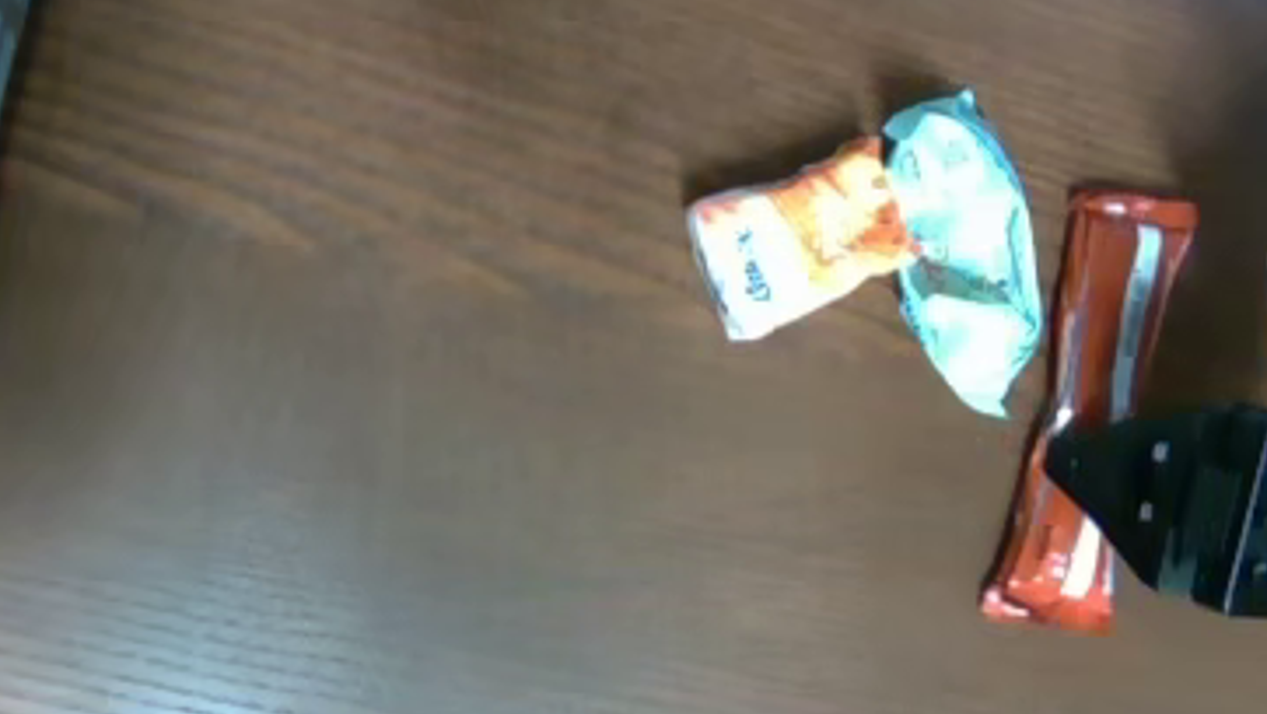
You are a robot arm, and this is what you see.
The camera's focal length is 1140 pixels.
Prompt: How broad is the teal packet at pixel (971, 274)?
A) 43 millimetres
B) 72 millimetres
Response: A

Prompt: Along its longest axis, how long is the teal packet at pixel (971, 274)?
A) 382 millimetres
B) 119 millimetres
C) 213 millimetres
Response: B

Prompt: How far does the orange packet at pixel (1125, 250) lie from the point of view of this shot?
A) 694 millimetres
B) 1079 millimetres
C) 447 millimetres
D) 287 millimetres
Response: C

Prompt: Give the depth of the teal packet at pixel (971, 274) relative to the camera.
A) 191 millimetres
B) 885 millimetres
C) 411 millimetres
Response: C

